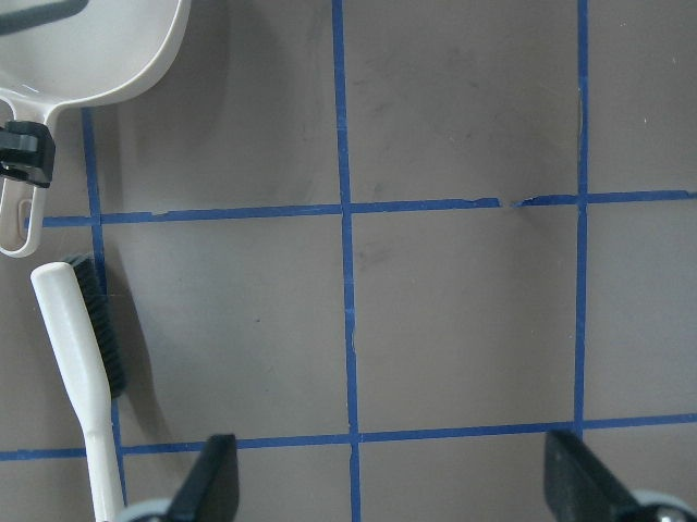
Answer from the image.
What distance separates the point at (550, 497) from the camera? Approx. 14.1 cm.
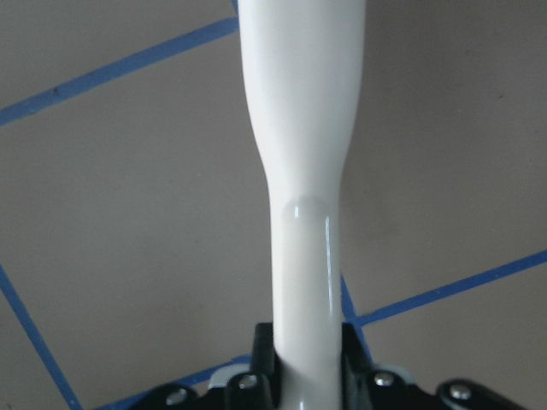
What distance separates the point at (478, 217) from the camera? Approx. 29.9 cm.
